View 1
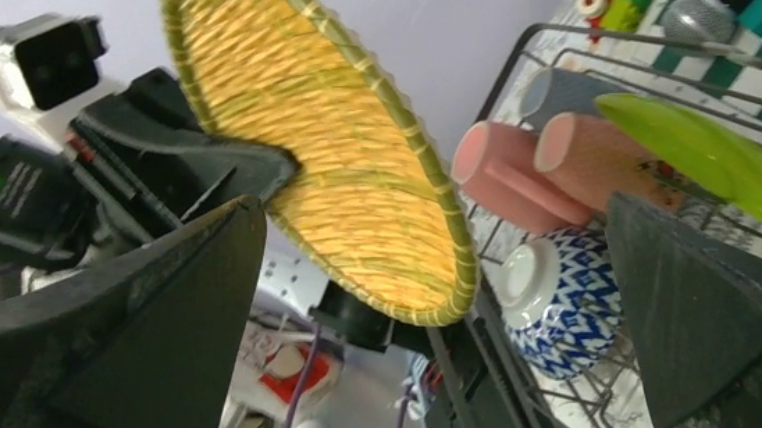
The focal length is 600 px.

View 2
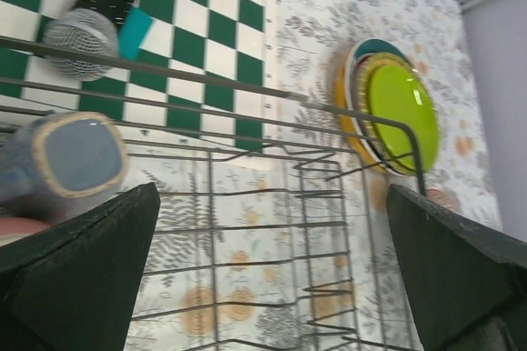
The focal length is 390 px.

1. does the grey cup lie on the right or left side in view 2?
Left.
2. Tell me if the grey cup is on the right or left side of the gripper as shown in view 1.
Right.
